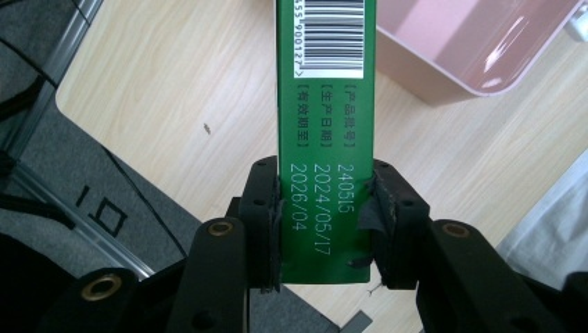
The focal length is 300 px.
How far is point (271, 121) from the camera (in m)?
0.39
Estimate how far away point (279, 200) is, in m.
0.09
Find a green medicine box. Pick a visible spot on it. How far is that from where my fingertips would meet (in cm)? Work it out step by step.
Where the fingertips would meet: pixel (319, 186), depth: about 11.4 cm
Green medicine box: pixel (325, 28), depth: about 8.7 cm
Ahead = object depth - fingertip depth = 8.7 - 11.4 = -2.7 cm
Right of the fingertips: about 0.0 cm
Down from the fingertips: about -4.8 cm
Straight-line distance = sqrt(ahead^2 + right^2 + down^2) = sqrt((-2.7)^2 + 0.0^2 + (-4.8)^2) = 5.5 cm
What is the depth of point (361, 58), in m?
0.09
